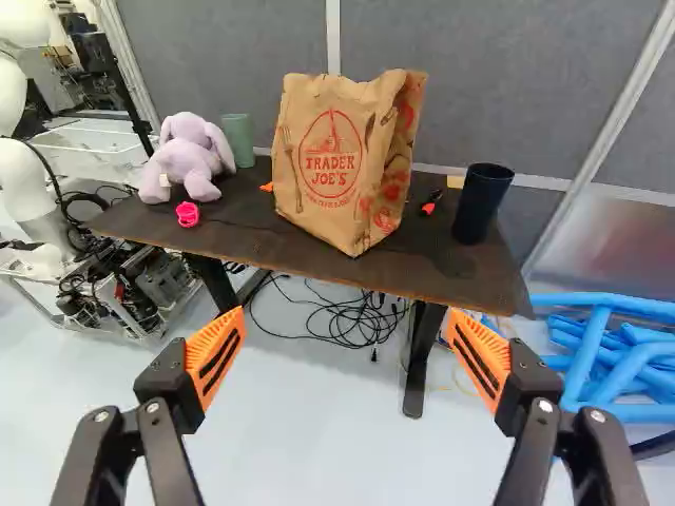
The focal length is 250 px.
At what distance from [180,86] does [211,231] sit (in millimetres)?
818

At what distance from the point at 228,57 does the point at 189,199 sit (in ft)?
1.991

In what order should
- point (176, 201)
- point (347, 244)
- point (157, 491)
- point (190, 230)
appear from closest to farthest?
point (157, 491)
point (347, 244)
point (190, 230)
point (176, 201)

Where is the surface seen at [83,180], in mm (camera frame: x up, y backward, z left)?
(303, -899, 969)

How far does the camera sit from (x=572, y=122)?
0.800m

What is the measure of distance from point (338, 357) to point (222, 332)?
37.88 inches

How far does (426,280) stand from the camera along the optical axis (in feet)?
1.661

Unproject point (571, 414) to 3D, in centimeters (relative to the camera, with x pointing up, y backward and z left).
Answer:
(-6.6, -10.7, -9.7)

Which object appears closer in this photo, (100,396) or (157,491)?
(157,491)

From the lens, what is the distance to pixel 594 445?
0.090m

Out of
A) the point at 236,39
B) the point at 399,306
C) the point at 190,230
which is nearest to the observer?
the point at 190,230

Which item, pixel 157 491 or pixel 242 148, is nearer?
pixel 157 491

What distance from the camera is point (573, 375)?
89.4 cm

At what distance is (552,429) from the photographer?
0.095 meters

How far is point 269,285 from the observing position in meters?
1.361

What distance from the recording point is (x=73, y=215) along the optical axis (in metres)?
0.860

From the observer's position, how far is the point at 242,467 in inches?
30.06

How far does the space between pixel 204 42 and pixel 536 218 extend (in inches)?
55.75

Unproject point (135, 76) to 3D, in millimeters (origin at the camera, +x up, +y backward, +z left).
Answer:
(706, -921, 801)

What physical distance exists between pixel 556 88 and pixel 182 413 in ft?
3.774

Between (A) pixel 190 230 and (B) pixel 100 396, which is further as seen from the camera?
(B) pixel 100 396

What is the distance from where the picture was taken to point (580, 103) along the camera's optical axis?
768mm

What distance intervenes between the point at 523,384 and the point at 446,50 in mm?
1016
